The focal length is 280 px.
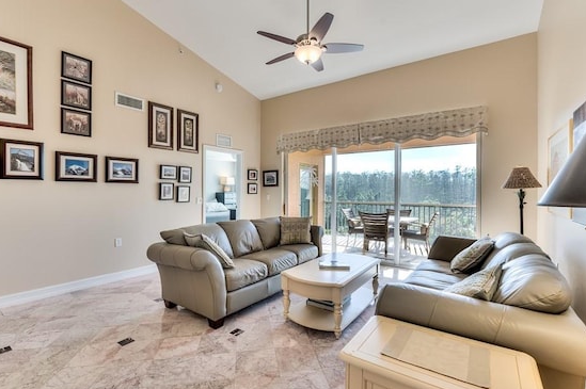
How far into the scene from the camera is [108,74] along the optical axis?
3.91m

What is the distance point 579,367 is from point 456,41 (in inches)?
160

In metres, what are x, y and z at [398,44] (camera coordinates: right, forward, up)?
(1.49, 3.98, 2.13)

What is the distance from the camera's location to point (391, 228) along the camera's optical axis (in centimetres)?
484

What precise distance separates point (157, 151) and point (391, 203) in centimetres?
398

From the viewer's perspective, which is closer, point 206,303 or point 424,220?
point 206,303

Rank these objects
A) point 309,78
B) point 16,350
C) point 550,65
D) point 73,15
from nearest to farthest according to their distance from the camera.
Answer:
point 16,350, point 550,65, point 73,15, point 309,78

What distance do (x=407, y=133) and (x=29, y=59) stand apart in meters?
5.02

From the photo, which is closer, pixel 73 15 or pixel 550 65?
pixel 550 65

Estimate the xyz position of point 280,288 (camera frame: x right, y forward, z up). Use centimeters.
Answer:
(-15, 332, -110)

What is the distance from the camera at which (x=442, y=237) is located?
345 cm

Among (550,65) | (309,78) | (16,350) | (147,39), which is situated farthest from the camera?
(309,78)

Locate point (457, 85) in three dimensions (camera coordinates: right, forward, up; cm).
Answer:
(240, 411, 159)

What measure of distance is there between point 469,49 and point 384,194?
8.05 ft

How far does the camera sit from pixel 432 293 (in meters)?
1.47

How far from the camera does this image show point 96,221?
383 cm

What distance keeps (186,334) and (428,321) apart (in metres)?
2.08

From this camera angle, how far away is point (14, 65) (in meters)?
3.14

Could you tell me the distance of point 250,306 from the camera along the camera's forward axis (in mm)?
3115

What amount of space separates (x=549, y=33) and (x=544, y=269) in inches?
116

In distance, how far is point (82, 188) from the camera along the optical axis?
12.1 feet

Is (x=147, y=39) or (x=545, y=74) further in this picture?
(x=147, y=39)

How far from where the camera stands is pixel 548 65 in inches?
121
